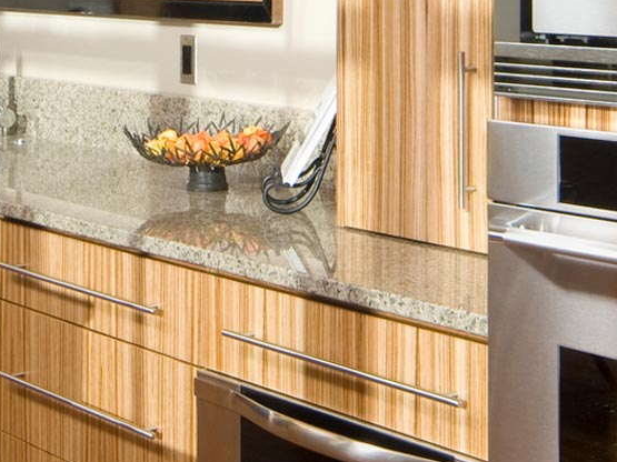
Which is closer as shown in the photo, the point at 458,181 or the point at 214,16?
the point at 458,181

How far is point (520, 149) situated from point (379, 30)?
1.73 ft

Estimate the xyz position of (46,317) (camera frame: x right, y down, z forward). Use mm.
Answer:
(-482, 158, 2859)

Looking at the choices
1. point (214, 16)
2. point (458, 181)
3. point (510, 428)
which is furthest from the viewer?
point (214, 16)

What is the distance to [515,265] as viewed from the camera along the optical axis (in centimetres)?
191

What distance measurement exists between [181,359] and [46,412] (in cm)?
47

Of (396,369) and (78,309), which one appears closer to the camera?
(396,369)

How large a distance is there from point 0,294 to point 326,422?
0.98m

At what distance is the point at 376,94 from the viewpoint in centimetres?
242

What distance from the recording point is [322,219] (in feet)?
8.89

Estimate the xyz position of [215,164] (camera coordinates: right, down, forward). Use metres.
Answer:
(-0.18, -0.13, 2.96)

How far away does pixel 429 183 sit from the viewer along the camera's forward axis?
2.35 meters

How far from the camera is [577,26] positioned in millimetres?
1872

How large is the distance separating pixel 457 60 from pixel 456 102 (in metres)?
0.06

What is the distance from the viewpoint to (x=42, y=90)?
400 cm

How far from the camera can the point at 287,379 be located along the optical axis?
2.30m

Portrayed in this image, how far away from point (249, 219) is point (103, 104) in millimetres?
1156

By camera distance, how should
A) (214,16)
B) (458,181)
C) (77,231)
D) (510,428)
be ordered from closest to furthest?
(510,428)
(458,181)
(77,231)
(214,16)

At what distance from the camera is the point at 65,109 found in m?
3.93

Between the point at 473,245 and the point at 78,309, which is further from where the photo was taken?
the point at 78,309

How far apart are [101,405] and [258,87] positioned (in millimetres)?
911

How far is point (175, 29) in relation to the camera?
3574mm

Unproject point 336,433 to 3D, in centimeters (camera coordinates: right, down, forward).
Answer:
(4, 29, 222)
